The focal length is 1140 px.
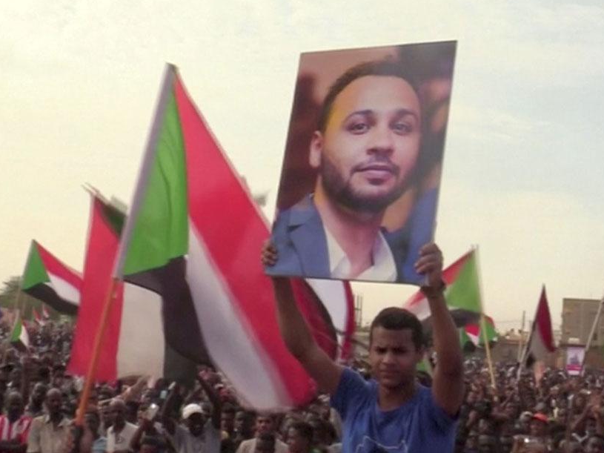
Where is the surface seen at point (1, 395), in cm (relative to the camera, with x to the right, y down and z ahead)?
(-320, 180, 1209)

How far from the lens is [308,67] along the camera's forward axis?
4675mm

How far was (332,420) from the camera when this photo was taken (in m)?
11.2

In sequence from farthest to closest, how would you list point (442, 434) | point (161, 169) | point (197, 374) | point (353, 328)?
1. point (353, 328)
2. point (197, 374)
3. point (161, 169)
4. point (442, 434)

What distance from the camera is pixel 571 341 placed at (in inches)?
1667

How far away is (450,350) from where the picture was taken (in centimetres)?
331

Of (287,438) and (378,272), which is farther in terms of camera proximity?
(287,438)

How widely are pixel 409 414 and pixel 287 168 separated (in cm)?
148

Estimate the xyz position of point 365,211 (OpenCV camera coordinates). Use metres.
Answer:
(0.25, -0.06, 4.43)

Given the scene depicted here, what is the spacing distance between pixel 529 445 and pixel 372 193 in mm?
3906

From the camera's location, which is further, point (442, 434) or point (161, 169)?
point (161, 169)

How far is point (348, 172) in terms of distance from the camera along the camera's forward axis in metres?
4.57

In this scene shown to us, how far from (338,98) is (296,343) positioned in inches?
47.2

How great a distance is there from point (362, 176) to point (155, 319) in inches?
157

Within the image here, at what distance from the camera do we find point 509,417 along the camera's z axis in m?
14.2

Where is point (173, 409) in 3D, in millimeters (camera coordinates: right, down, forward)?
(-1148, 1628, 10114)

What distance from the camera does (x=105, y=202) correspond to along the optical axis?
9.52m

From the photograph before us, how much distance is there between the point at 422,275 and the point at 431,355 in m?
13.0

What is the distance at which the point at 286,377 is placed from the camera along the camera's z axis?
268 inches

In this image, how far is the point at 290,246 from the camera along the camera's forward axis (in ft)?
14.4

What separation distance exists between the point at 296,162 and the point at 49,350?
2194 centimetres

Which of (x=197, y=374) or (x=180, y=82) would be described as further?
(x=197, y=374)

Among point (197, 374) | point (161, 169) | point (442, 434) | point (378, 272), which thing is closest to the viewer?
point (442, 434)
